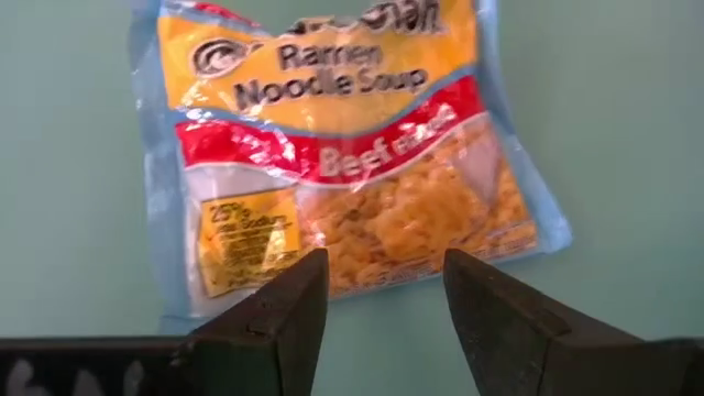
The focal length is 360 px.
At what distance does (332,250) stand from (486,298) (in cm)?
5.4

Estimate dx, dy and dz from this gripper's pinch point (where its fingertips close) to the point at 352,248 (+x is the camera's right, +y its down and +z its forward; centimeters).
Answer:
(-1.1, -0.4, 0.9)

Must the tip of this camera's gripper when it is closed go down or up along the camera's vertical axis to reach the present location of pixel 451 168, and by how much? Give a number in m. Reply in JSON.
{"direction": "up", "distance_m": 0.030}

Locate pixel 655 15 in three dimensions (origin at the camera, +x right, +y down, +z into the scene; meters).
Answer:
(0.173, -0.107, 0.204)

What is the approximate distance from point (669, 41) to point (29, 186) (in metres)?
0.317

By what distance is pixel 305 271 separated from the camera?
8.7 centimetres

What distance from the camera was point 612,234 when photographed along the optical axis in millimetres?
153

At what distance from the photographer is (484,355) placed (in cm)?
8.0

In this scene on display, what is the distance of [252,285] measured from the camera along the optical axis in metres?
0.116

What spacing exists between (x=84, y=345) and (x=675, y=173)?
22.6 cm

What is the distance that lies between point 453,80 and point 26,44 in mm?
176

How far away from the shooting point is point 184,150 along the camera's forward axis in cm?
11.6

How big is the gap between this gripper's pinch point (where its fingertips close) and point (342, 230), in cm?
1.9

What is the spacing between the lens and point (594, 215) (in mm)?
155

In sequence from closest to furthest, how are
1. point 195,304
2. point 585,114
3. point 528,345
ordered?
point 528,345 < point 195,304 < point 585,114

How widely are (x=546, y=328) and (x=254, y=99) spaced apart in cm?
10.2

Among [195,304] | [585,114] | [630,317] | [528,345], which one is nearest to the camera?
[528,345]

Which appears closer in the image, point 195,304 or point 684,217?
point 195,304

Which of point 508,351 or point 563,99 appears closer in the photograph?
point 508,351

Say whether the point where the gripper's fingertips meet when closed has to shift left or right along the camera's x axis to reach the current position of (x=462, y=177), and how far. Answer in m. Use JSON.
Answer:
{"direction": "right", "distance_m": 0.027}

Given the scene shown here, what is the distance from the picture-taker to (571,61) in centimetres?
18.4

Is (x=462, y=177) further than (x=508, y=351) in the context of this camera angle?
Yes

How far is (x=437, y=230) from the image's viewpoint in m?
0.122

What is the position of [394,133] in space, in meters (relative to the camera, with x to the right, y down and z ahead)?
(0.013, -0.023, 0.121)

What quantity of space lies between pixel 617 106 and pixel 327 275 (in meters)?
0.174

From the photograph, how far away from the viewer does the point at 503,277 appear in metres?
0.083

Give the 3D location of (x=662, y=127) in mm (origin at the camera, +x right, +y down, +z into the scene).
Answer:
(155, -38, 177)
